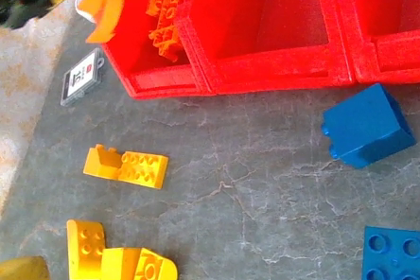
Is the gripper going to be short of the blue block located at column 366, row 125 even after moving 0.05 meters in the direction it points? Yep
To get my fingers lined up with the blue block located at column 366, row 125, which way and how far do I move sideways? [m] 0.07 right
